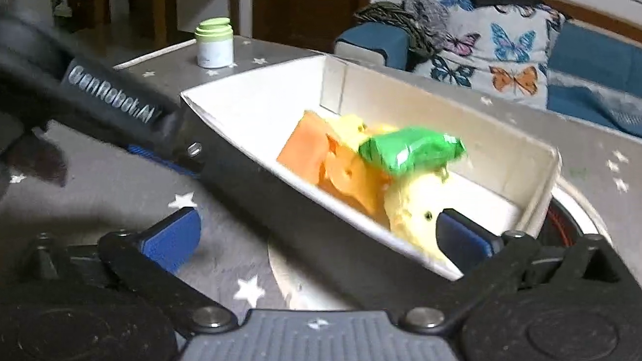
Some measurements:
The green-lidded jar located at column 213, row 34 is approximately 5.9 centimeters in width.
Between the green-lidded jar located at column 213, row 34 and the green packet located at column 411, row 149, the one lying at greater depth is the green-lidded jar.
